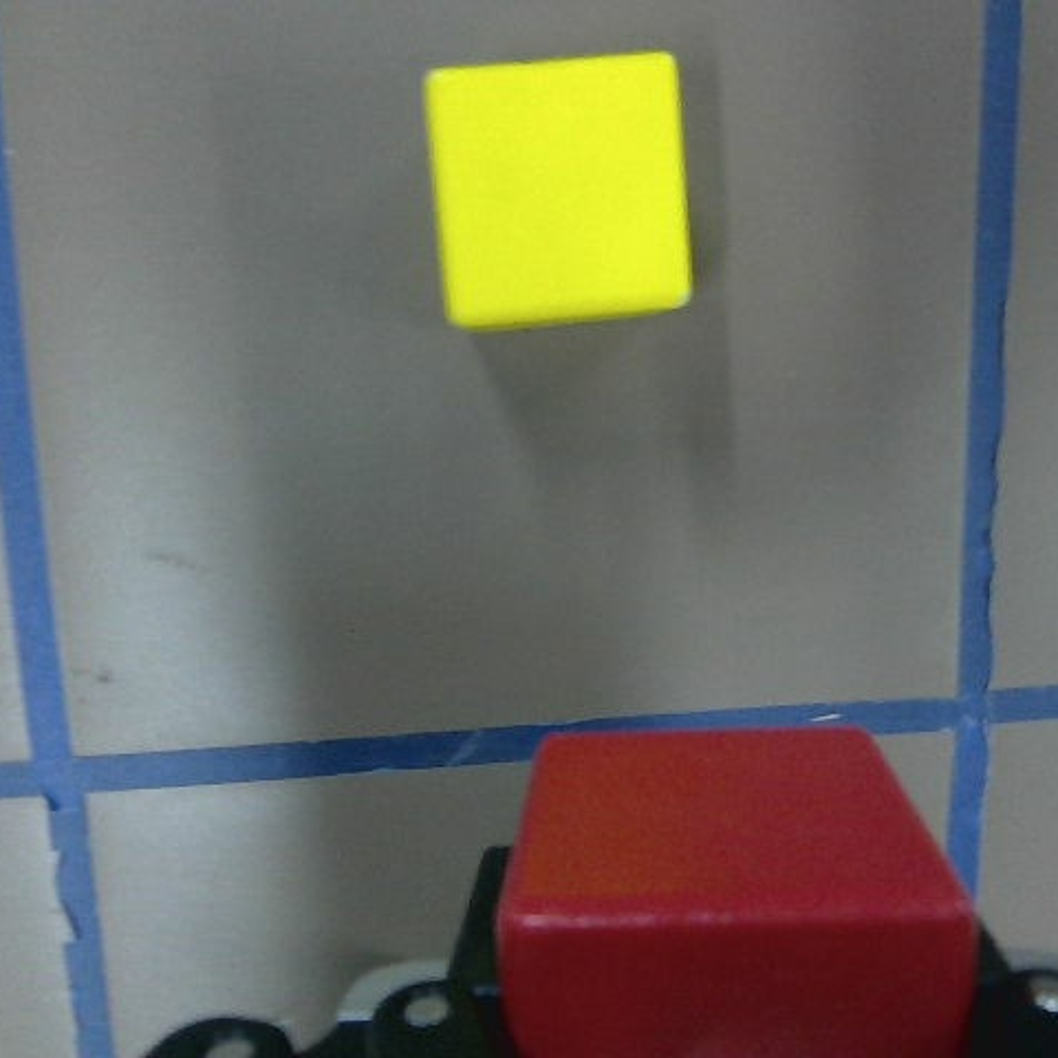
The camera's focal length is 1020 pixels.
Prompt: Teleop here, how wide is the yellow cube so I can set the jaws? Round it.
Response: 5 cm

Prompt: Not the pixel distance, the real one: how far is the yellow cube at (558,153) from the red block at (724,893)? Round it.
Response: 14 cm

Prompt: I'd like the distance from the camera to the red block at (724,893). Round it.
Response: 11 cm

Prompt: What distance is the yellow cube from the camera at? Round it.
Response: 20 cm

